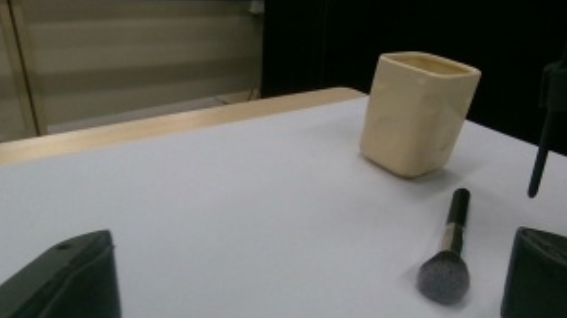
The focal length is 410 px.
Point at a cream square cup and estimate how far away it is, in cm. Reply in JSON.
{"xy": [423, 84], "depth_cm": 37.6}
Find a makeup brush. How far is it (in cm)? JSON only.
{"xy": [444, 275], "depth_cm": 27.7}
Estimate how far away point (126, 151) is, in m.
0.419
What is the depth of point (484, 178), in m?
0.456
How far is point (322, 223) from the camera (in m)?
0.349
